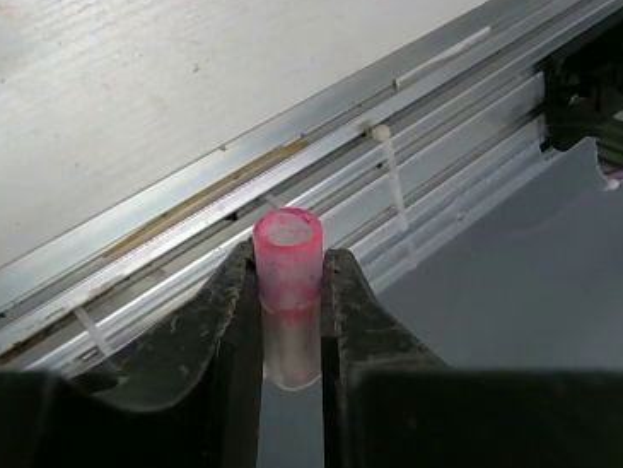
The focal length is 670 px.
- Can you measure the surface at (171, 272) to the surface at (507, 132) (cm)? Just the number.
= 22.8
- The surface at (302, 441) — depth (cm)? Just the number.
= 40.5
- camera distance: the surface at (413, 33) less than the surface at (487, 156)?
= yes
